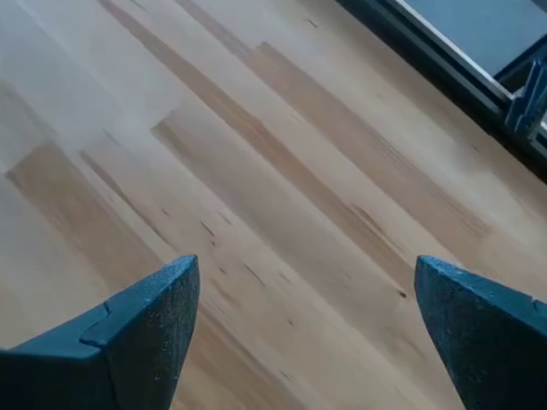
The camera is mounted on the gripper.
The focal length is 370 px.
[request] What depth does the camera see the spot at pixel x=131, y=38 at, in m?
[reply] The range from the camera to the spot at pixel x=131, y=38 is 0.281 metres.
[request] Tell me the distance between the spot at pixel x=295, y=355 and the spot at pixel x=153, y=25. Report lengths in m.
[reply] Taking depth into account, the spot at pixel x=295, y=355 and the spot at pixel x=153, y=25 are 0.264 metres apart.
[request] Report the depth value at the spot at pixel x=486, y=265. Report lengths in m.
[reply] The z-distance from the camera to the spot at pixel x=486, y=265 is 0.266 metres.
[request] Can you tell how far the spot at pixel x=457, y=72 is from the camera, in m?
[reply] The estimated depth of the spot at pixel x=457, y=72 from the camera is 0.280 metres.
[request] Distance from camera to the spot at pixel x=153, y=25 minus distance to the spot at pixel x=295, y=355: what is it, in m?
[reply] With the spot at pixel x=295, y=355 set to zero depth, the spot at pixel x=153, y=25 sits at 0.043 metres.
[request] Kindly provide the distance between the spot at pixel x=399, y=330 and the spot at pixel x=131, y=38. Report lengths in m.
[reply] Taking depth into account, the spot at pixel x=399, y=330 and the spot at pixel x=131, y=38 are 0.290 metres apart.
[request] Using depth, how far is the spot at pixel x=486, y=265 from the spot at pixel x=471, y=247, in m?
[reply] The distance separating the spot at pixel x=486, y=265 and the spot at pixel x=471, y=247 is roughly 0.017 metres.
